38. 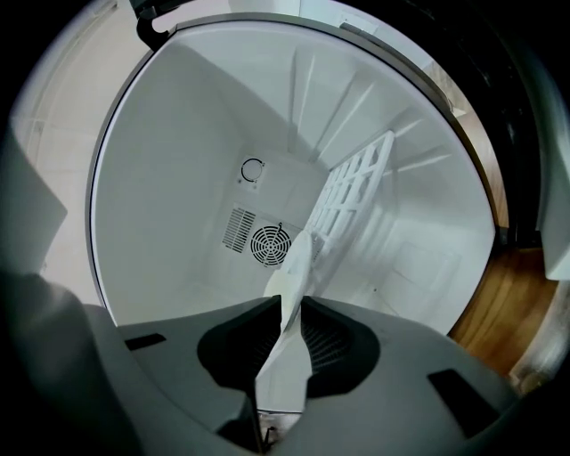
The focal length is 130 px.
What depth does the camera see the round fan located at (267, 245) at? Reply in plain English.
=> Looking through the camera, the round fan located at (267, 245) is about 26.2 cm away.
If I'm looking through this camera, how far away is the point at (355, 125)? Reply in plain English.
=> The distance between the lens and the point at (355, 125) is 11.2 cm.
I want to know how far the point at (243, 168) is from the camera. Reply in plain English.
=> The z-distance from the camera to the point at (243, 168) is 24.1 cm.
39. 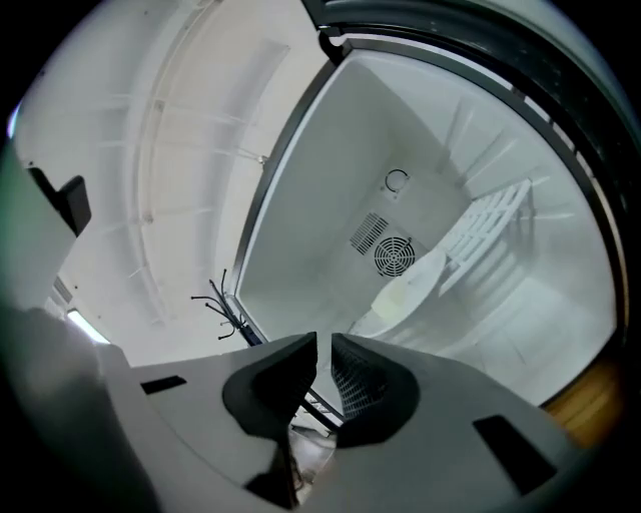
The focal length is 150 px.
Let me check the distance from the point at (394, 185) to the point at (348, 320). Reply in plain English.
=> The estimated distance from the point at (348, 320) to the point at (394, 185) is 31.6 cm.
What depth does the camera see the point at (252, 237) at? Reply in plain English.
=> The distance from the camera to the point at (252, 237) is 21.8 cm.
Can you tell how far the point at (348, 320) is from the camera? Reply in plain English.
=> From the viewpoint of this photo, the point at (348, 320) is 34.7 cm away.
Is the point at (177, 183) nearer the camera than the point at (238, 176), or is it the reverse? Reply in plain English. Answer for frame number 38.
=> The point at (177, 183) and the point at (238, 176) differ in depth, and the closer of them is the point at (177, 183).
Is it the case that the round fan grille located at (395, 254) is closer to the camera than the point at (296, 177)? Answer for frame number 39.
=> Nope
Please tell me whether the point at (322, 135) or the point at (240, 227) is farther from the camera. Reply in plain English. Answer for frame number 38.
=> Of the point at (322, 135) and the point at (240, 227), the more distant from the viewpoint is the point at (240, 227).
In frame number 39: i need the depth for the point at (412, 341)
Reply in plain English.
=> The camera depth at the point at (412, 341) is 27.4 cm.
